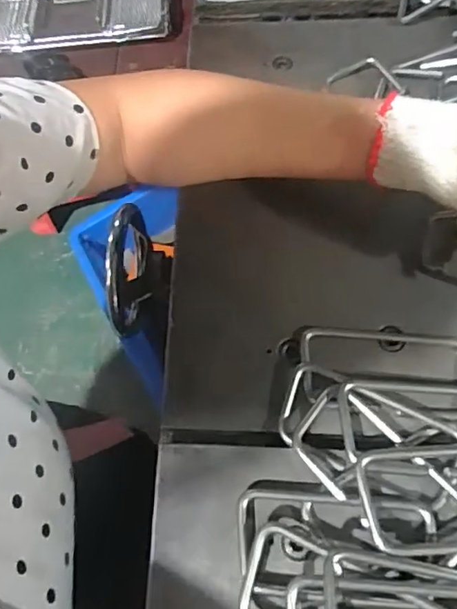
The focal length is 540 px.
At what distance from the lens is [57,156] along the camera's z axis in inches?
13.21

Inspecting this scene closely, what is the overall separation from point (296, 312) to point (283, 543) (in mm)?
137

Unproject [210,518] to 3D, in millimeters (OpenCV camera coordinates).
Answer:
(-11, 121, 327)

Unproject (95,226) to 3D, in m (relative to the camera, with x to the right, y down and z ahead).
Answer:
(-0.266, -0.158, 1.058)

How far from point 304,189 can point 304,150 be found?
44 millimetres

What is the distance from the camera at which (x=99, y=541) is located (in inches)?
21.50

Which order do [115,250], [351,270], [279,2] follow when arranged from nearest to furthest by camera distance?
[351,270] < [279,2] < [115,250]

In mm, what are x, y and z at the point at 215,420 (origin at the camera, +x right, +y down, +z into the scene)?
(-9, 70, 347)

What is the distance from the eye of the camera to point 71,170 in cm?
35.2

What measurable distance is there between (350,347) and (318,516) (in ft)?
0.335

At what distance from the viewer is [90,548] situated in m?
0.540

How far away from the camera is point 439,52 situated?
0.423m

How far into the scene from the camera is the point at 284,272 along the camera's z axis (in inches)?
14.86

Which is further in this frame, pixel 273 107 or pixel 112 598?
pixel 112 598

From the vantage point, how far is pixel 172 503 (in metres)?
0.329

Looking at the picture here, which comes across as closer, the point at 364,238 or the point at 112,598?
the point at 364,238

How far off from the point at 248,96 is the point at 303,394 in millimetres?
194

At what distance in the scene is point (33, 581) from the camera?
1.027ft

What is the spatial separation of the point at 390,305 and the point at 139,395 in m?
0.939

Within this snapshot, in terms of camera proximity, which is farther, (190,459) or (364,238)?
(364,238)

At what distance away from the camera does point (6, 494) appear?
316mm

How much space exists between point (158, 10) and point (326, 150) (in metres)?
0.584

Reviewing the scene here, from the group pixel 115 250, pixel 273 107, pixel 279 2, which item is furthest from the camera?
pixel 115 250
